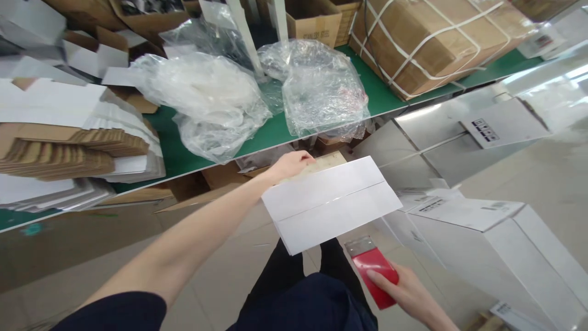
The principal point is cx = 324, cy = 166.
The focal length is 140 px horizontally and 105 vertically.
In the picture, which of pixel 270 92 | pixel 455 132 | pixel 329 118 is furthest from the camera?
pixel 455 132

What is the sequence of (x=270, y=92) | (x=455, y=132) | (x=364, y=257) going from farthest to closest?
(x=455, y=132) → (x=270, y=92) → (x=364, y=257)

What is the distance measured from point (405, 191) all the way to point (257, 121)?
43.42 inches

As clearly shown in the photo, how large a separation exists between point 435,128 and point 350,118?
0.530 meters

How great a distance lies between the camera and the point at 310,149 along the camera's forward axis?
1.225 m

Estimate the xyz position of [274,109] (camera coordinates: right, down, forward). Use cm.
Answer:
(-20.9, -31.4, 60.3)

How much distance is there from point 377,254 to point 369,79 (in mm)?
981

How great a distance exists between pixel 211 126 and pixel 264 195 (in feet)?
1.353

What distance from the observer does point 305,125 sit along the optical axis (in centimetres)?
58.7

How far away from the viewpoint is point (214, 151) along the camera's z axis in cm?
50.6

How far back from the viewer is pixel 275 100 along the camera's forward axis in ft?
2.036

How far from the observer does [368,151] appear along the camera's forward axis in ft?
3.491

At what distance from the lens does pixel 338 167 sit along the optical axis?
510mm

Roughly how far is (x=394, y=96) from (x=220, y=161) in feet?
2.971

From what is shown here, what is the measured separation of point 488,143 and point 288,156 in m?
1.019

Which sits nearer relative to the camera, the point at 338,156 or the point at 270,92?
the point at 270,92

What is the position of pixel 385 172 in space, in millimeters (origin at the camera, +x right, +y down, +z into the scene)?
(419, 67, 1000)

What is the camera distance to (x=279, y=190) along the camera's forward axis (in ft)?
1.479

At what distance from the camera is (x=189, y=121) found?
1.579 ft

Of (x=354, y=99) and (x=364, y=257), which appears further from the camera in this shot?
(x=354, y=99)

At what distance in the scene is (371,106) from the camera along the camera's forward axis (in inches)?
30.71

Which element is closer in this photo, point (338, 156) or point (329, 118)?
point (329, 118)

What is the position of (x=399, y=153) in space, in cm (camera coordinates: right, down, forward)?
(42.6, -9.2, 82.8)
